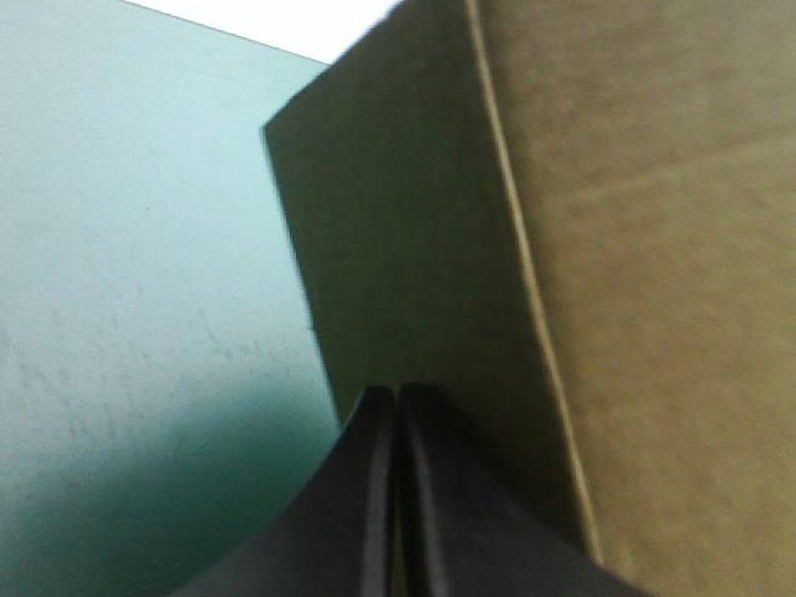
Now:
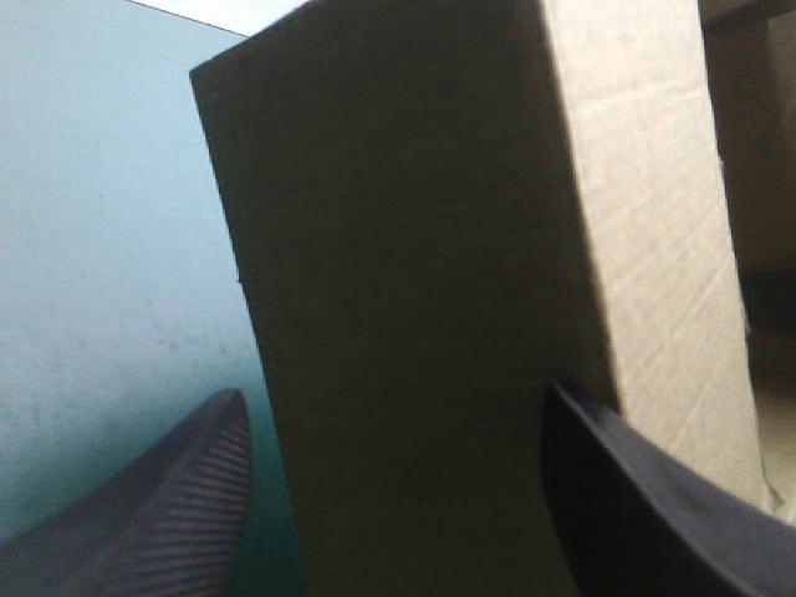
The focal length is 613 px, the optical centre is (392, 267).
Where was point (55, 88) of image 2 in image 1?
[95, 105]
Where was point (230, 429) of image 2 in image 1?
on the gripper
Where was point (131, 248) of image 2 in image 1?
[181, 260]
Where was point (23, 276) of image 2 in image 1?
[84, 292]
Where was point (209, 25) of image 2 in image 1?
[231, 37]
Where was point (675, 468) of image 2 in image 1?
on the gripper
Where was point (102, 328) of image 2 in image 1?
[162, 340]
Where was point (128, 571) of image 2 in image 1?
on the gripper
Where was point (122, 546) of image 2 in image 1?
on the gripper
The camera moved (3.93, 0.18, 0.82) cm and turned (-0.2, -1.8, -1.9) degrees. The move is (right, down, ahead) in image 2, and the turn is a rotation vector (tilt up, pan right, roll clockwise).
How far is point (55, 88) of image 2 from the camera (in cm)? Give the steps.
Same point in image 1: (95, 105)
Lens distortion: small
Corrected for the turn = (95, 105) rotated by (0.2, 1.8, 1.9) degrees = (124, 96)
Shift in x = 124 - 55 = 69 px
Pixels from centre = 124 - 392 = -268 px
Depth = (focal length * move right - pixels from centre * move ahead) / shift = (613 * 3.93 - (-268) * 0.82) / 69 = (2409.09 - (-219.76)) / 69 = 2628.85 / 69 = 38.1 cm
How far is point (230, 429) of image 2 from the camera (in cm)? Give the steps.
Same point in image 1: it moves with the camera, so can't triangulate
Depth ~ 10.4 cm
